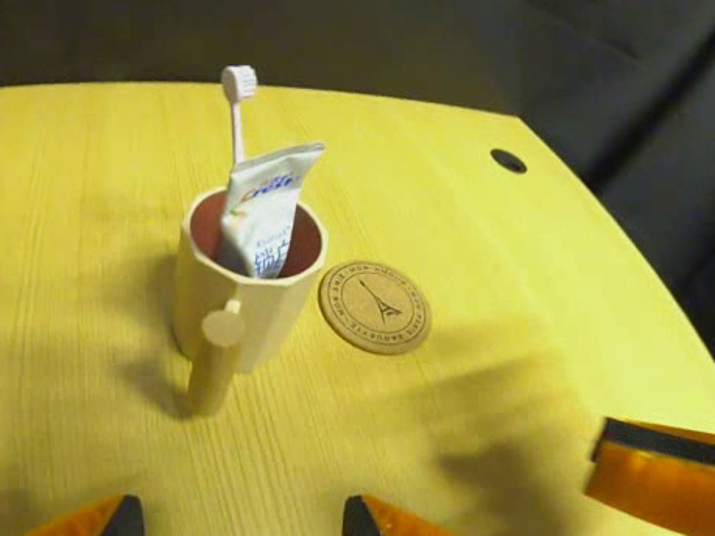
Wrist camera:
Which of the point at (494, 158) and the round brown coaster seen at (374, 307) is at the greater distance from the camera?
Answer:
point at (494, 158)
If I'm looking through this camera, how far away is the white toothbrush seen at (235, 91) (inches)? Leave out the unit.
Answer:
9.2
Which has the lower depth value, the toothpaste tube seen at (267, 206) or the point at (214, 86)?
Answer:
toothpaste tube seen at (267, 206)
Camera-to-beige cup seen at (239, 299) range (inches)? Leave out the unit.
Answer:
9.3
i need the depth for the point at (658, 234)
Give it in inches. Leave out the unit.
Answer:
32.5
What depth does the camera see the point at (81, 482) at (inches)? Leave out the unit.
Answer:
8.6
